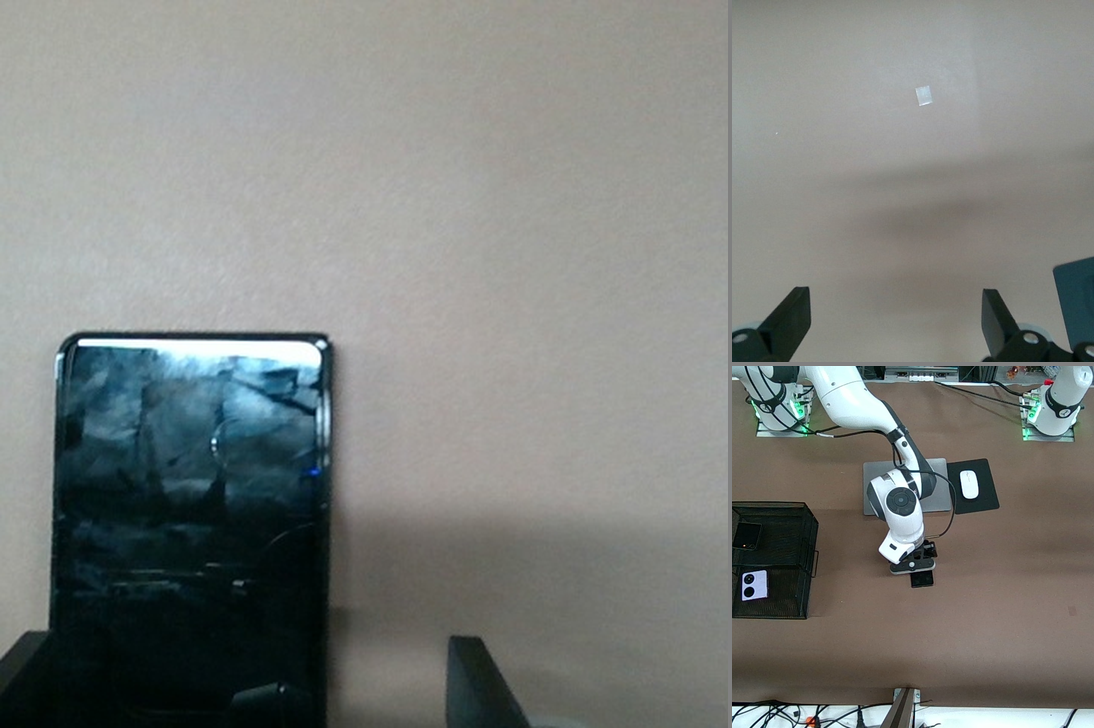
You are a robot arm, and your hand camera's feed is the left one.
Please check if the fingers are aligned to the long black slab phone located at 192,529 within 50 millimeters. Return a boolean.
true
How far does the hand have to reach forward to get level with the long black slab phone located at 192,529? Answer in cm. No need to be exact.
1 centimeter
